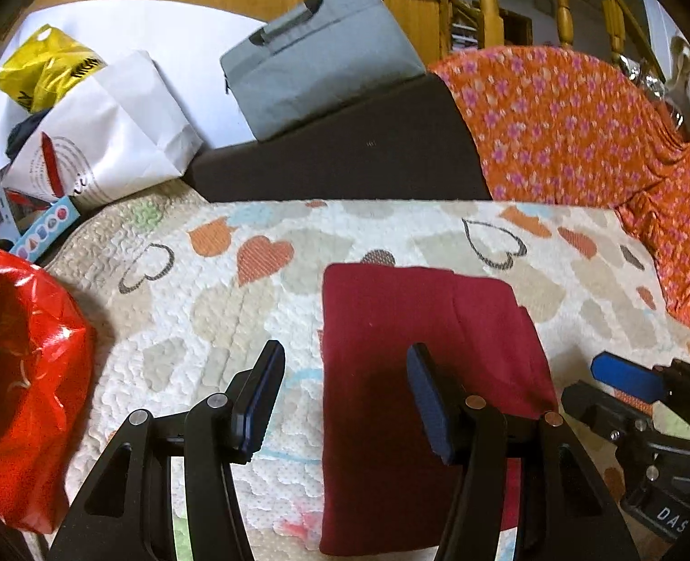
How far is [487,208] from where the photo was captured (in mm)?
476

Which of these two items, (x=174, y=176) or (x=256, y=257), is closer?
(x=256, y=257)

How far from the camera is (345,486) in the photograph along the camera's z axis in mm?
139

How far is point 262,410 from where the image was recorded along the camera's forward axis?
7.9cm

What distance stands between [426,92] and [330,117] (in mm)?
180

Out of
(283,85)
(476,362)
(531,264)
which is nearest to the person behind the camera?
(476,362)

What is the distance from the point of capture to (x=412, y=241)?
0.399 metres

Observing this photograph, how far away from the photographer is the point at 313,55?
390 mm

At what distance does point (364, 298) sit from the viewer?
0.245m

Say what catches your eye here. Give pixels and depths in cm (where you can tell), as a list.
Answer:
- crumpled red bag [26,394]
- light blue box [46,230]
- yellow plastic bag [44,76]
- orange floral cloth [598,167]
- white paper bag [107,135]
- folded dark red garment [386,325]: 22.2 cm

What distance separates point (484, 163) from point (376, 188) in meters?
0.224

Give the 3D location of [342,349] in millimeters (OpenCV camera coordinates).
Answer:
(-2, 53, 211)

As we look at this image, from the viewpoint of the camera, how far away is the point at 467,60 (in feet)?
1.127

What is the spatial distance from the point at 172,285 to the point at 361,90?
0.446m

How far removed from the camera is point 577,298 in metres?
0.295

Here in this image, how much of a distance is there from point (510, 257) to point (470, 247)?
64mm

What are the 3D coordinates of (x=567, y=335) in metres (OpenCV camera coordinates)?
(0.270, 0.065, 0.256)

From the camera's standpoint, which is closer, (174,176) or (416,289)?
(416,289)
